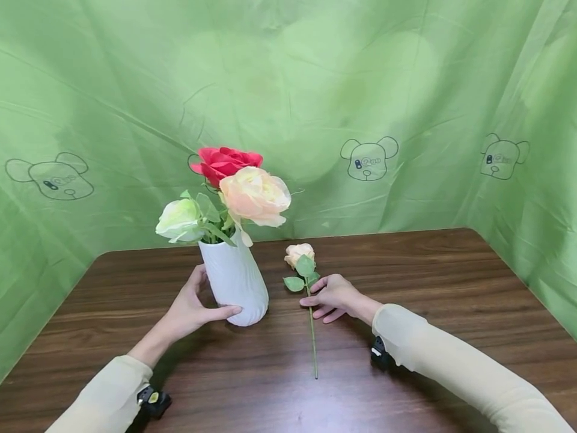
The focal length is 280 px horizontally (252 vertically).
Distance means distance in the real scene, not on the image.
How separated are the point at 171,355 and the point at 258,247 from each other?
12.79 inches

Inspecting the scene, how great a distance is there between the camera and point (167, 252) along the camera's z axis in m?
0.730

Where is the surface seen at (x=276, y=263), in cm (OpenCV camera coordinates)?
(-2.9, 13.0, 70.2)

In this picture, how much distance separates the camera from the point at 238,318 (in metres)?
0.502

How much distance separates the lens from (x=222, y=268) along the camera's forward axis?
42.6cm

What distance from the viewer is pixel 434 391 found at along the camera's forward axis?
425 millimetres

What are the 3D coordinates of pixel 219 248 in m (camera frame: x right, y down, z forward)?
(-0.096, 0.049, 0.402)

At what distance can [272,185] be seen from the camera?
316 mm

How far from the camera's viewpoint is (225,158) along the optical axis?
1.096 ft

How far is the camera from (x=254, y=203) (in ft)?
0.959

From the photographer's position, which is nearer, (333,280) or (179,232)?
(179,232)

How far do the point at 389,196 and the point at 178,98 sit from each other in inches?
19.15

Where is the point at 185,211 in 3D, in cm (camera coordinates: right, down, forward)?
(-13.1, -0.8, 37.6)

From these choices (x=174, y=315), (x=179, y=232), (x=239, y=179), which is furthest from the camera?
(x=174, y=315)

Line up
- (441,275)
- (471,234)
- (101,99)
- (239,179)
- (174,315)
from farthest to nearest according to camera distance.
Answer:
(471,234) → (441,275) → (101,99) → (174,315) → (239,179)

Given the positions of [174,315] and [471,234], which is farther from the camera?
[471,234]

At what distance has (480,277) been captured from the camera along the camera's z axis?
0.589 metres

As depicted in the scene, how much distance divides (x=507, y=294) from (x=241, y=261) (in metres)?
0.548

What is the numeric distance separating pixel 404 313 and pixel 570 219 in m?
0.345

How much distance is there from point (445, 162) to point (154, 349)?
673 mm

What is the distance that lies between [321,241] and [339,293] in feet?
0.780

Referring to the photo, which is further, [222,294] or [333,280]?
[333,280]

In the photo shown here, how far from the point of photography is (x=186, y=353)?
1.709ft
